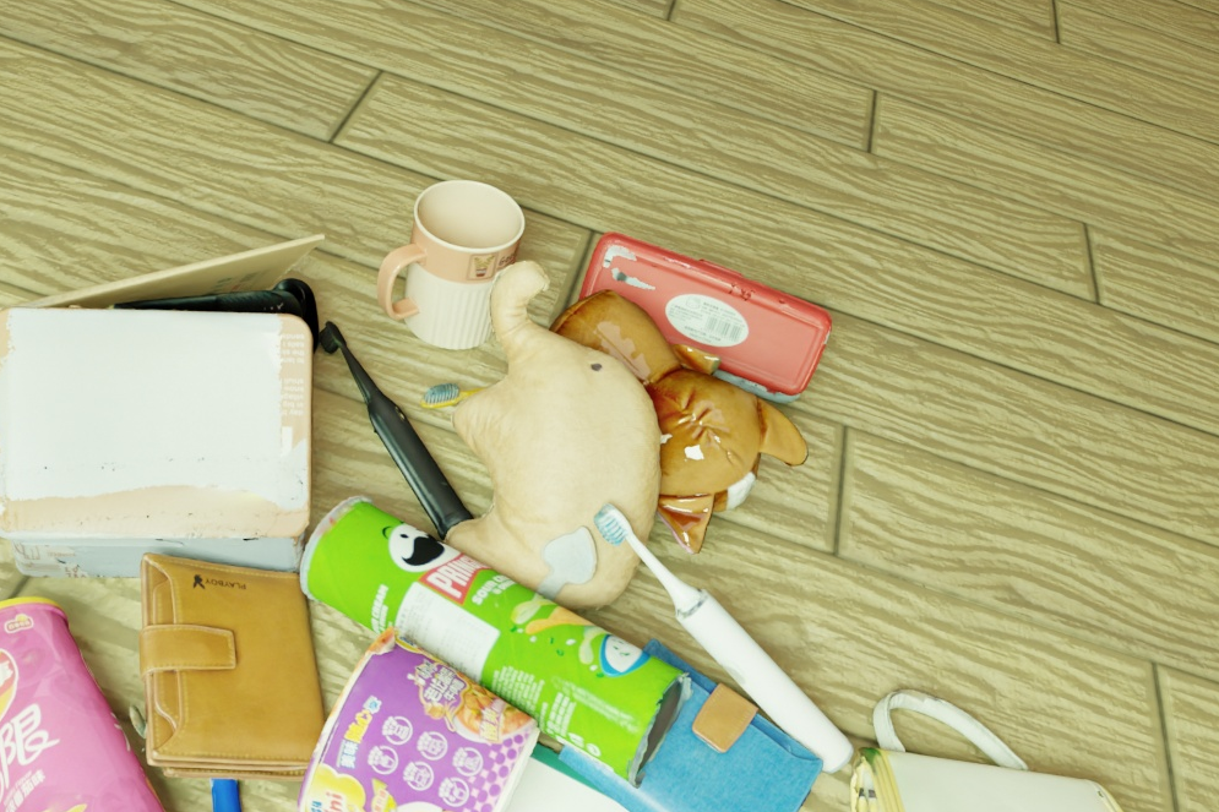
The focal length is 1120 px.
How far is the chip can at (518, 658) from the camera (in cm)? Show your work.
Opposite edges: (310, 537), (666, 733)
True span parallel to the image plane ≈ 23.8 cm
Span in the image = sqrt((666 - 310)^2 + (733 - 537)^2) = 406 px
Distance = focal length * true span / span in the image = 1120 * 23.8 / 406 = 65.7 cm
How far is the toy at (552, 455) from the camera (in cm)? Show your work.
Opposite edges: (539, 265), (539, 593)
True span parallel to the image plane ≈ 21.3 cm
Span in the image = 593 - 265 = 328 px
Distance = focal length * true span / span in the image = 1120 * 21.3 / 328 = 72.7 cm
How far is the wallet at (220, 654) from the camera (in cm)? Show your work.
Opposite edges: (233, 566), (233, 779)
True span parallel to the image plane ≈ 12.1 cm
Span in the image = 779 - 566 = 213 px
Distance = focal length * true span / span in the image = 1120 * 12.1 / 213 = 63.6 cm
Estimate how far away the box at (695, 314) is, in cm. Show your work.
Opposite edges: (586, 269), (818, 364)
True span parallel to the image plane ≈ 20.8 cm
Span in the image = sqrt((818 - 586)^2 + (364 - 269)^2) = 251 px
Distance = focal length * true span / span in the image = 1120 * 20.8 / 251 = 92.8 cm
